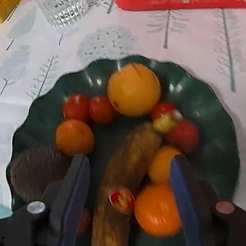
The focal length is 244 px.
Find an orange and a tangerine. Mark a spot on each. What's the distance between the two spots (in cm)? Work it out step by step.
Orange: at (133, 90), depth ≈ 23.3 cm
Tangerine: at (74, 137), depth ≈ 23.1 cm
Difference across the image ≈ 7.4 cm
Depth difference = 23.3 − 23.1 = 0.2 cm
Total distance = √(difference across the image² + depth difference²) = √(7.4² + 0.2²) = 7.4 cm
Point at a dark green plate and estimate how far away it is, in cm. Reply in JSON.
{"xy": [224, 142], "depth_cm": 21.5}
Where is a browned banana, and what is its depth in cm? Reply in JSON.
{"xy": [124, 182], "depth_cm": 19.7}
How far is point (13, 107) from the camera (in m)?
0.320
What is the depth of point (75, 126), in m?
0.236
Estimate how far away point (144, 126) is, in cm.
21.4
